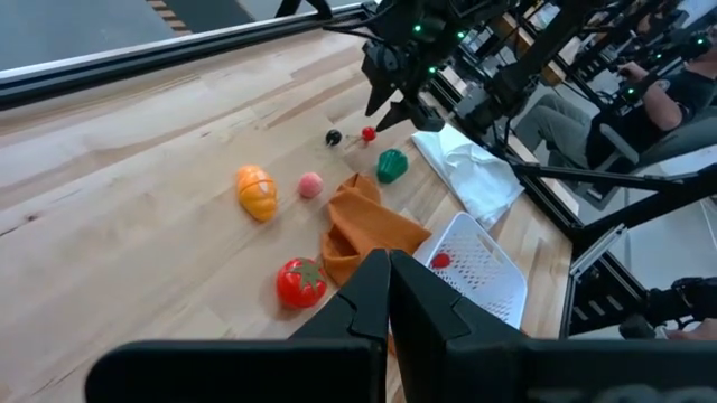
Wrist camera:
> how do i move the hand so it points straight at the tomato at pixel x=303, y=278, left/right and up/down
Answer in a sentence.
To line the gripper up with the tomato at pixel x=303, y=278, it should move 7.1 cm to the left and 14.5 cm down.
